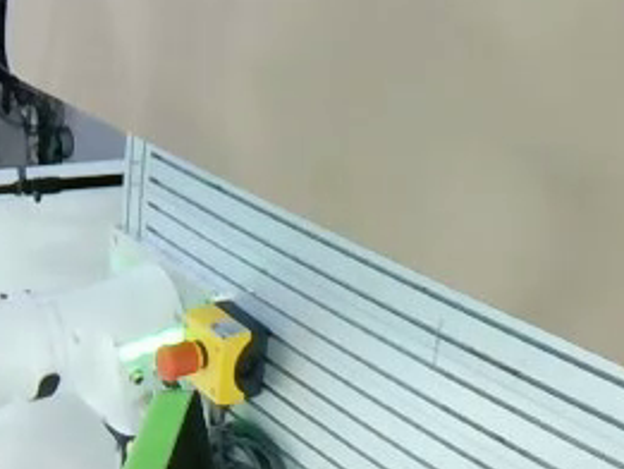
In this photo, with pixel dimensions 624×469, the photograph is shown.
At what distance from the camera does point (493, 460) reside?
671 millimetres

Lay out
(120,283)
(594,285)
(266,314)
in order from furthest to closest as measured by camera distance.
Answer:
(120,283), (266,314), (594,285)

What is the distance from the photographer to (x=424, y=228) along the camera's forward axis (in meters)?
0.505

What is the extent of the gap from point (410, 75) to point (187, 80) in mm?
240

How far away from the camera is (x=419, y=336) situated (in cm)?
71.5

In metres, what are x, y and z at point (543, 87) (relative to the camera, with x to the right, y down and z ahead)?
(0.118, -0.075, 0.426)

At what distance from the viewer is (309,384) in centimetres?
83.9

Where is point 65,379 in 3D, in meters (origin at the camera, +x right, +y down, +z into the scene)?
(-0.271, 0.160, 0.920)

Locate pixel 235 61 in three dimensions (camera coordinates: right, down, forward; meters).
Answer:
(-0.057, -0.125, 0.623)

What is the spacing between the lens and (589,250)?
16.54 inches

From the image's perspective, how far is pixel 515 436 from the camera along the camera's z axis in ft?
2.133

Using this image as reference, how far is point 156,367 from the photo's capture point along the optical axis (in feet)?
2.835

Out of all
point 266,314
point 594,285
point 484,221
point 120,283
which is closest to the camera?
point 594,285

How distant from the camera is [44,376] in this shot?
35.17 inches

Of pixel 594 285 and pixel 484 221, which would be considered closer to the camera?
pixel 594 285

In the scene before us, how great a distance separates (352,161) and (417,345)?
9.04 inches

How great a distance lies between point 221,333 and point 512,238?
0.461m

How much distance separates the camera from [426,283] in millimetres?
699

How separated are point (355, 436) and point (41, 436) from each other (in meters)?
1.571

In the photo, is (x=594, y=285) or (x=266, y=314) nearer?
(x=594, y=285)

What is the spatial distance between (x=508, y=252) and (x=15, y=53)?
707 mm

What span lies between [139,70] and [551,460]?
46.6cm
